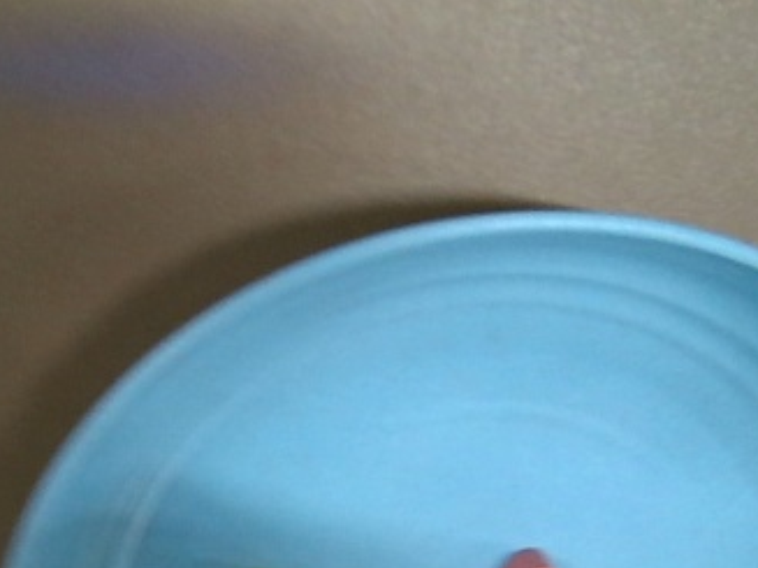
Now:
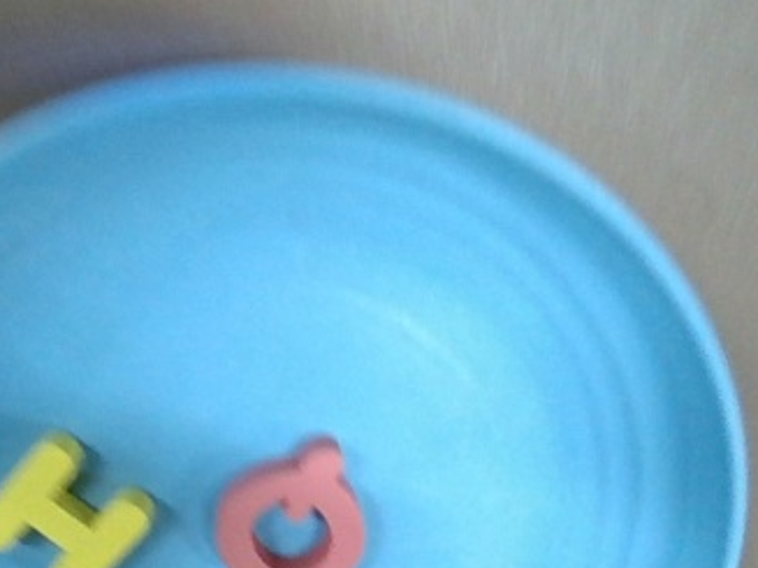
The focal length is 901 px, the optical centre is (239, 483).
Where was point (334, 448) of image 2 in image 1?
[543, 563]
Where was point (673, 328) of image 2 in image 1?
out of view
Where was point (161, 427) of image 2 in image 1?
[361, 558]
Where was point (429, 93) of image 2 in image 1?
[627, 201]
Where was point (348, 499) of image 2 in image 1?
out of view
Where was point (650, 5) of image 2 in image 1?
out of view
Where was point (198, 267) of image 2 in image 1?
[397, 398]
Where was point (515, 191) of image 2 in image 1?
[738, 295]
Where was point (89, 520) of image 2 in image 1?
out of view
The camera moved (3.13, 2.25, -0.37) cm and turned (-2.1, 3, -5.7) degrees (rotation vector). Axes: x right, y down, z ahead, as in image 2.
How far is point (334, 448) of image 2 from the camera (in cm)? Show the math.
Match in image 1: (543, 563)
Lens distortion: small
Corrected for the turn = (543, 563) rotated by (2.1, -3, 5.7) degrees = (483, 556)
Parallax in x = 483 - 334 = 149 px
Pixels from centre = 483 - 239 = 244 px
Depth = (focal length · move right - pixels from centre · move ahead) / parallax = (901 · 3.13 - 244 · (-0.37)) / 149 = (2820.13 - (-90.28)) / 149 = 2910.41 / 149 = 19.5 cm
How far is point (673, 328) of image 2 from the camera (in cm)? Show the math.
Match in image 1: out of view, so can't triangulate
Depth ≈ 16.4 cm
